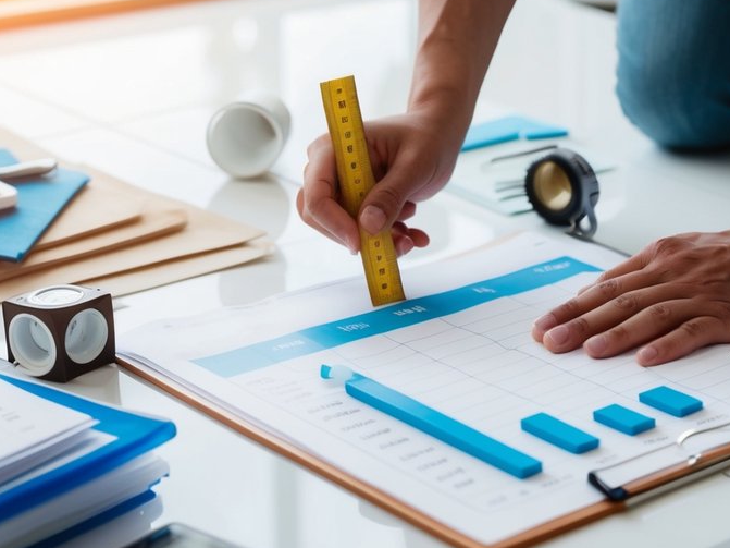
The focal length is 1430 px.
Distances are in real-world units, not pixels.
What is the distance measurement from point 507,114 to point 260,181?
44 cm

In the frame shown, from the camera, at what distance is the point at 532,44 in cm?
252

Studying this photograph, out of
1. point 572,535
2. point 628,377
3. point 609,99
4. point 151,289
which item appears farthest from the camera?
point 609,99

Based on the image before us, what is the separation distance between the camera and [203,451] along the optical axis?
1132 millimetres

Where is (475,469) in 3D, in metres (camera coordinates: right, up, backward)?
(0.08, -0.14, -1.06)

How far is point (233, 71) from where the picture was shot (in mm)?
2334

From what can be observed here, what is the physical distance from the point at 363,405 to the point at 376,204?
21 cm

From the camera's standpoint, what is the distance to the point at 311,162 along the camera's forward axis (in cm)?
131

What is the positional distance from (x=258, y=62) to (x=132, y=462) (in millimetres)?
1439

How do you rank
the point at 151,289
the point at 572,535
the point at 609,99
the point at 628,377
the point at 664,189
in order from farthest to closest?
the point at 609,99
the point at 664,189
the point at 151,289
the point at 628,377
the point at 572,535

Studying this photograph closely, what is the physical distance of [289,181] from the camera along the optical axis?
1793 mm

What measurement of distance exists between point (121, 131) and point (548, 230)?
0.69 m

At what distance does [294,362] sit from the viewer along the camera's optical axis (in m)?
1.24

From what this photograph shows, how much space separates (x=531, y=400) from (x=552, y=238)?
0.44 meters

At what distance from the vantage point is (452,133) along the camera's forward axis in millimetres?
1398

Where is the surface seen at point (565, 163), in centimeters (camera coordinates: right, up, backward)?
(22, 12, -157)

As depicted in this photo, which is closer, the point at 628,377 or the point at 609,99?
the point at 628,377

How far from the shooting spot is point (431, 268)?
147 cm

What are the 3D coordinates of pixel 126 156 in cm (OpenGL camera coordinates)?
(-31, 15, -189)

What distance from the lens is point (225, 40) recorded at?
253 centimetres

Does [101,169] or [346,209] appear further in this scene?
[101,169]

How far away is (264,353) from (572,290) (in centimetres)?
33
